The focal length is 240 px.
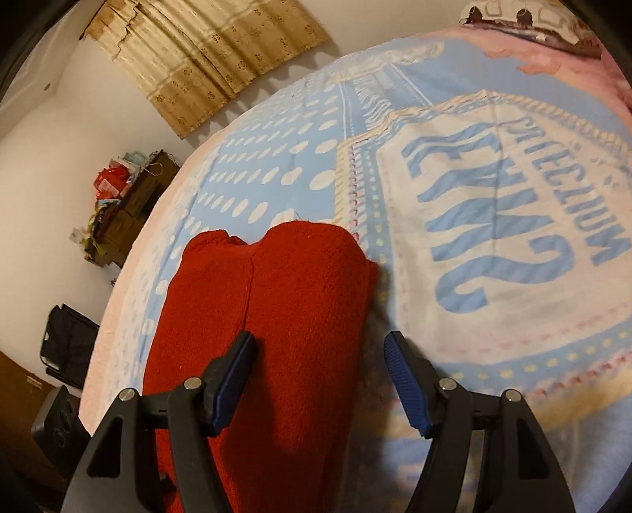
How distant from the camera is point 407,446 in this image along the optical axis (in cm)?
9.1

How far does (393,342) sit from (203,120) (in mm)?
2221

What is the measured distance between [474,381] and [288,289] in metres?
0.112

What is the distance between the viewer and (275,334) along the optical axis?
0.128 m

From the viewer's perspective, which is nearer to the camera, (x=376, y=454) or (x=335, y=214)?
(x=376, y=454)

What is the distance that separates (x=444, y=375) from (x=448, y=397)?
42mm

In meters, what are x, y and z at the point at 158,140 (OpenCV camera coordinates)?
(-1.546, -1.294, 1.718)

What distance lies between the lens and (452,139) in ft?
0.559

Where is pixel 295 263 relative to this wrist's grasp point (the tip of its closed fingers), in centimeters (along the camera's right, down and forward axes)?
(-1.4, -4.2, 1.4)

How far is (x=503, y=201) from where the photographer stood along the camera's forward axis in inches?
4.78

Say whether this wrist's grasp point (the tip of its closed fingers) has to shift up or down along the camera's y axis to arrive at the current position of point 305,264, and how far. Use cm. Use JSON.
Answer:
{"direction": "up", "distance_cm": 4.2}

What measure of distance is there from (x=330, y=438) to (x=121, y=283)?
0.792 m

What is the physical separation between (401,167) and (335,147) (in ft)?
0.344

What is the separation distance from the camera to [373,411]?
0.111 m

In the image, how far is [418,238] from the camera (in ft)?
0.485

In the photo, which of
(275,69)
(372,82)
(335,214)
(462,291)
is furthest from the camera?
(275,69)

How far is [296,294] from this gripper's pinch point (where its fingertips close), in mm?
29

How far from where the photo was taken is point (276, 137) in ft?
1.324

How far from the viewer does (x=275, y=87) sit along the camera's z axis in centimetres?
143.3

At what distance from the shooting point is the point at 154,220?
69.5cm

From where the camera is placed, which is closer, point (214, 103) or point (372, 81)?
point (372, 81)

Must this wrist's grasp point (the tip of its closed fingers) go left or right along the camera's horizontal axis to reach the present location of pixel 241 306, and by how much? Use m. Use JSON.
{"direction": "left", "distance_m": 0.049}

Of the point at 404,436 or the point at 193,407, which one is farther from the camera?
the point at 404,436

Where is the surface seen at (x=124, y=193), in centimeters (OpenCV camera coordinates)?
(-160.1, -66.3, 145.1)

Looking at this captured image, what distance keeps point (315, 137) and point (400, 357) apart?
0.313m

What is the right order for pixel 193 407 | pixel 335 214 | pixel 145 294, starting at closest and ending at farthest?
pixel 193 407 < pixel 335 214 < pixel 145 294

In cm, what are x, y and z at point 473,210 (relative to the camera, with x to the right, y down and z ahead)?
(10.2, -4.2, 13.2)
